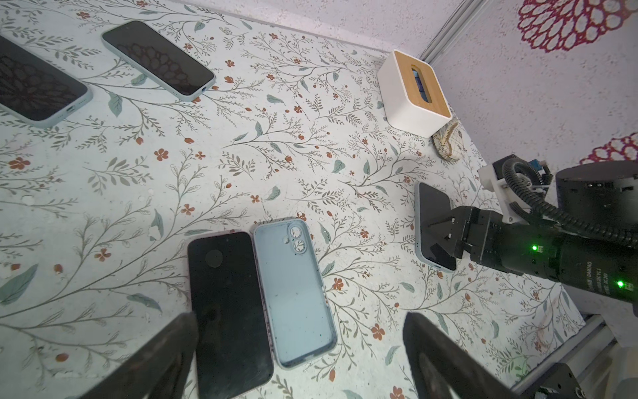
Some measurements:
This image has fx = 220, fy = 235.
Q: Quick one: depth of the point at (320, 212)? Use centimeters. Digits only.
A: 33.4
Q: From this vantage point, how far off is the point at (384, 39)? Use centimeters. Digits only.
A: 66.4
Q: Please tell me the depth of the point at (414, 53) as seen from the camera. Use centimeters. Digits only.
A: 73.7
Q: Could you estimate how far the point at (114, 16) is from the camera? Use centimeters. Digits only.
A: 35.6
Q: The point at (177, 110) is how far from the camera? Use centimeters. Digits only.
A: 32.4
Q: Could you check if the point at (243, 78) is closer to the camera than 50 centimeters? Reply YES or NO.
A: YES.
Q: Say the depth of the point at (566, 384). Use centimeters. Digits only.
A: 34.0
